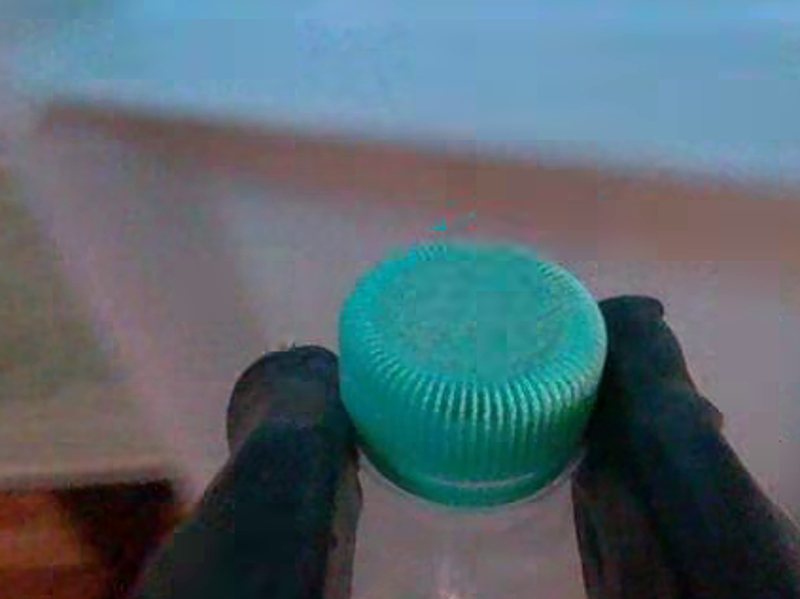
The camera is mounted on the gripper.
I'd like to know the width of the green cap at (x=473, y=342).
3 cm.
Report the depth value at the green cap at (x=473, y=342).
8 cm.
